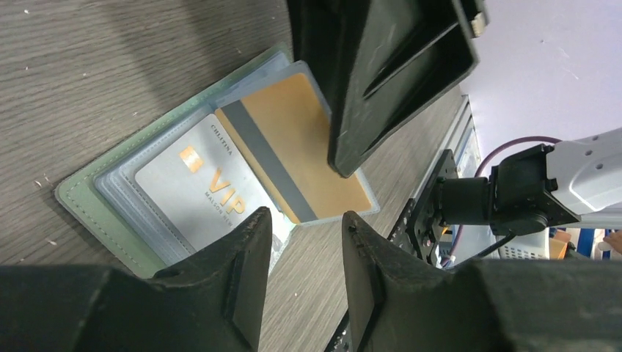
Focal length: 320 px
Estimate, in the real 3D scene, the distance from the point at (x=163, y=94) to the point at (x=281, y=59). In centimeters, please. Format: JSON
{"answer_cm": 8.9}

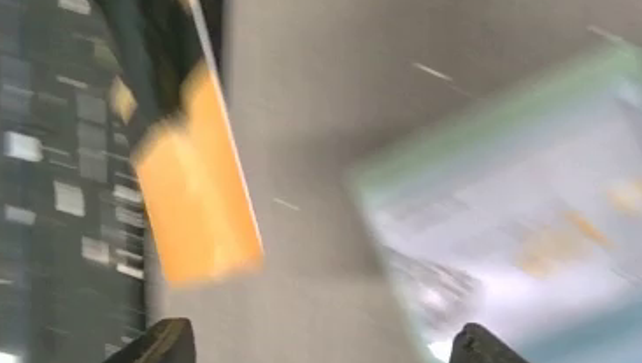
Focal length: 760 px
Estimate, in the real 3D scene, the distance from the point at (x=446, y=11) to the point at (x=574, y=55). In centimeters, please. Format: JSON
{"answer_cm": 4.7}

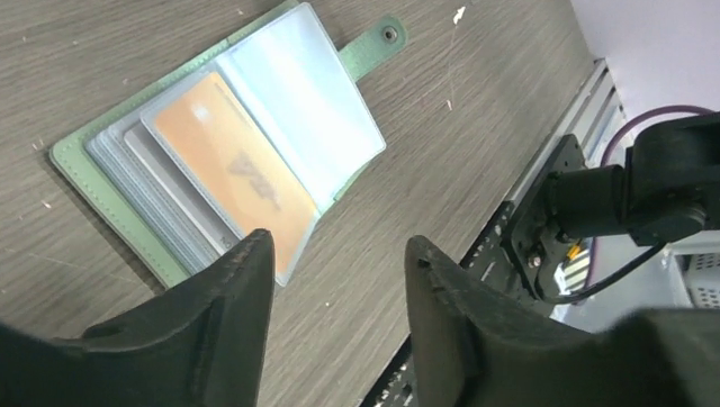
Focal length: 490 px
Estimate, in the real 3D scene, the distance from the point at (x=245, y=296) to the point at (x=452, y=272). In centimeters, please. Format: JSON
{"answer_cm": 4.6}

